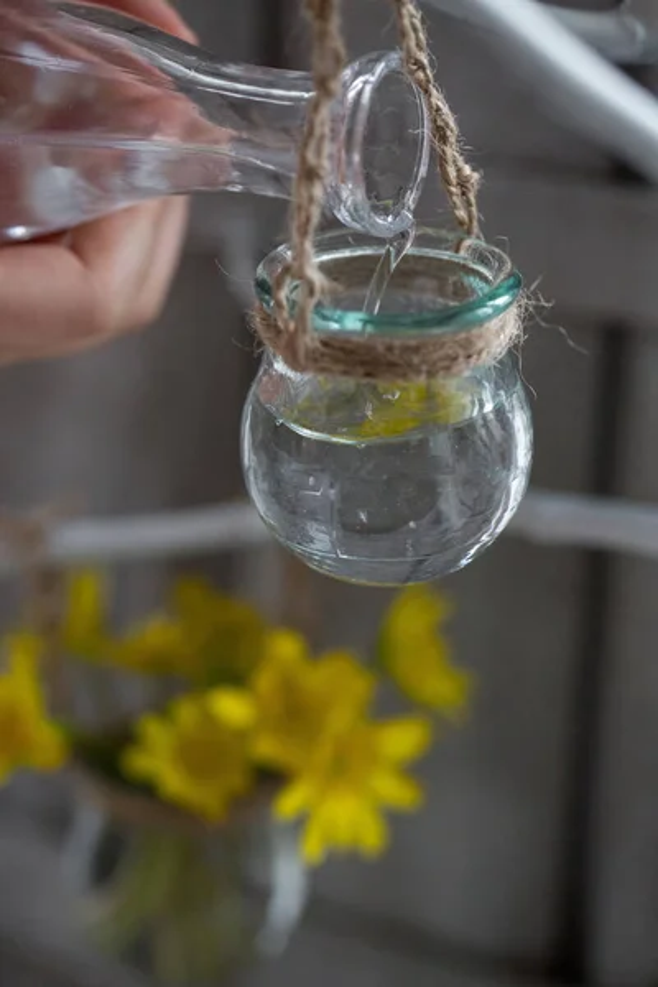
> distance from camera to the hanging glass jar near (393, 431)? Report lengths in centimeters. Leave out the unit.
38.3
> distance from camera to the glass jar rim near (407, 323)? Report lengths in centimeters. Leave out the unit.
36.5
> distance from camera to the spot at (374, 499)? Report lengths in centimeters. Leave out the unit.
38.3
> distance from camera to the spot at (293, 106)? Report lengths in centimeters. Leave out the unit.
41.9
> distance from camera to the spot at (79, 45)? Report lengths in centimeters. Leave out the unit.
44.3
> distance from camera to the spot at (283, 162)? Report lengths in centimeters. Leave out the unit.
42.4
